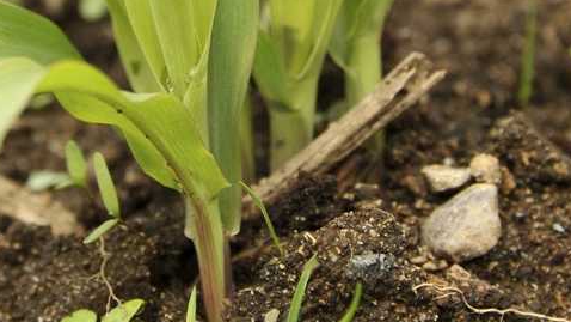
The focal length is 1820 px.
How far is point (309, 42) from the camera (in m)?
0.362
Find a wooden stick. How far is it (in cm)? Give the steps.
Pixel: (354, 128)
Edges: (246, 212), (431, 67)
Span in the image = √((431 - 246)² + (212 - 67)²) = 235 px
True span ≈ 4.7 cm
Depth = focal length · true span / span in the image = 1820 · 4.7 / 235 = 36.4 cm
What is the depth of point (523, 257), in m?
0.361
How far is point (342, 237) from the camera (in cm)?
34.2
